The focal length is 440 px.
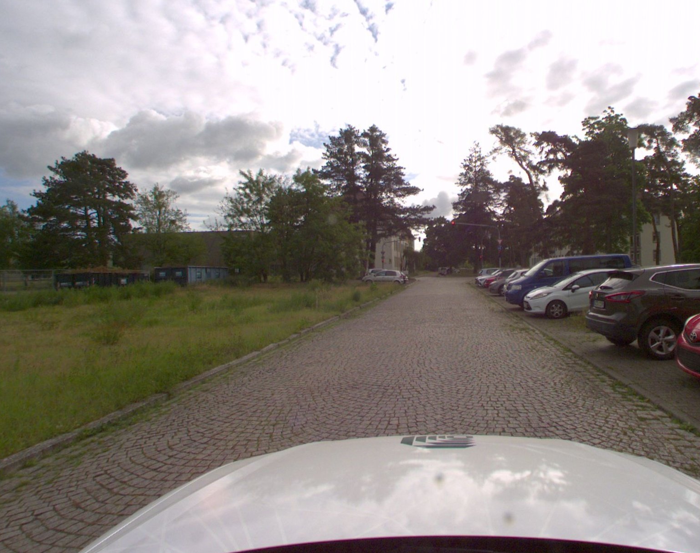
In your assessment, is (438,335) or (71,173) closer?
(438,335)

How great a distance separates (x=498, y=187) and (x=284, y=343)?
235 ft

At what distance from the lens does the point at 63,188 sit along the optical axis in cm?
6867

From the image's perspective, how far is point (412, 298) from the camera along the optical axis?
23.3 metres

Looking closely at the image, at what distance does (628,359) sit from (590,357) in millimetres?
616

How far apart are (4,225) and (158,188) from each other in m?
20.4

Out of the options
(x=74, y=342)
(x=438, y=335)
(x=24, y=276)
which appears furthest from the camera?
(x=24, y=276)

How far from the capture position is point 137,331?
12533 mm

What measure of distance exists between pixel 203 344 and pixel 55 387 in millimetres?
2395

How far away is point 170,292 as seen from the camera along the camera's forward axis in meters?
29.1

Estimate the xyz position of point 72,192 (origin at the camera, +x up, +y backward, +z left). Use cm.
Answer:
(1155, -6964, 3738)

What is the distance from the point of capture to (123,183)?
7539 cm

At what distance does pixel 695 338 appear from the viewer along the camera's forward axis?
4.81 m

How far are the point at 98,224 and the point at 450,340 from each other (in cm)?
7137

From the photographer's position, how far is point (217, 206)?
4042cm

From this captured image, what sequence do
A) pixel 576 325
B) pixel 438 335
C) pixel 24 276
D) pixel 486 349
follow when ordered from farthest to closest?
pixel 24 276 → pixel 576 325 → pixel 438 335 → pixel 486 349

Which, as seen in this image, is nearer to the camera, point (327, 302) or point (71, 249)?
point (327, 302)

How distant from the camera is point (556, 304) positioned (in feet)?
42.5

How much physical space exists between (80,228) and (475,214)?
5827 centimetres

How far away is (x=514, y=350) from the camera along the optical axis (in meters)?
7.90

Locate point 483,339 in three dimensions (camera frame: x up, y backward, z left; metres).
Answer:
(-1.33, -9.05, -2.87)

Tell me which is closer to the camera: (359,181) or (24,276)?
(359,181)

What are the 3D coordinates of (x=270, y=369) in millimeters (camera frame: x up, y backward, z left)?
(-1489, -7646, 1216)
